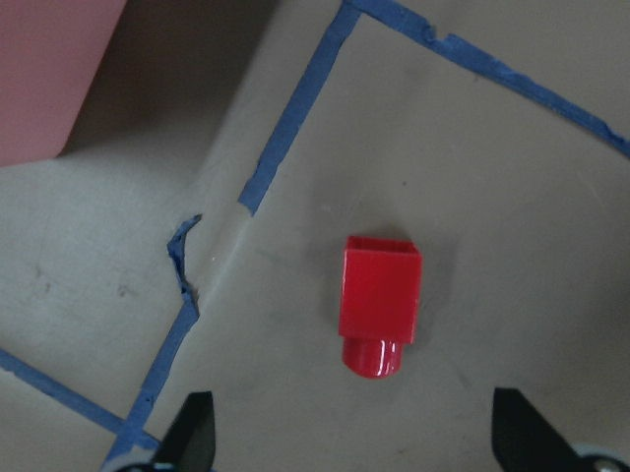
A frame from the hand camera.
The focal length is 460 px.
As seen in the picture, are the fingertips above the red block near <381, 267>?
No.

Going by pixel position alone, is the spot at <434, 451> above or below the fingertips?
The spot at <434, 451> appears below the fingertips in the photo.

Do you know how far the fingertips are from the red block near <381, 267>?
That's about 5.1 cm.

